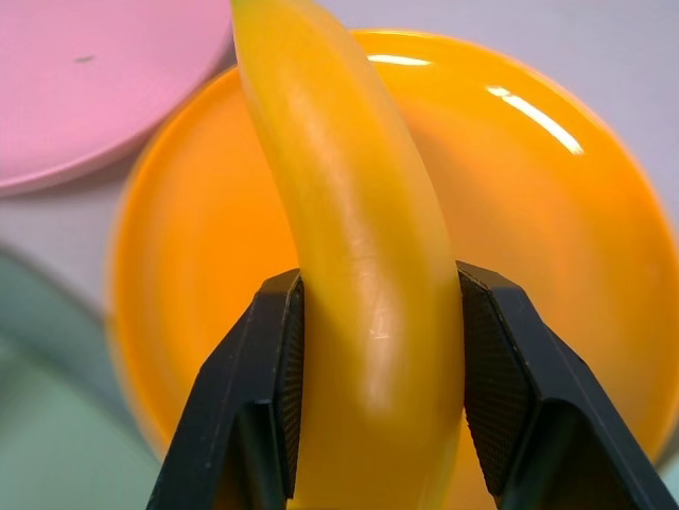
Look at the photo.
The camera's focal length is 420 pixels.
[request] Quick one: depth of the yellow plate located at <552, 244>?
[reply] 17.3 centimetres
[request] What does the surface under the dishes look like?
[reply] It is a plain, pale greyish surface.
[request] How far into the scene is pixel <370, 70>, counting from the camera?
[reply] 9.6 centimetres
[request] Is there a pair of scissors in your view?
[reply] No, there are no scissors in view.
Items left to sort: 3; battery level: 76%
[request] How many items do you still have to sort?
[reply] 3 items
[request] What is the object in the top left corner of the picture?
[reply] A pink plate
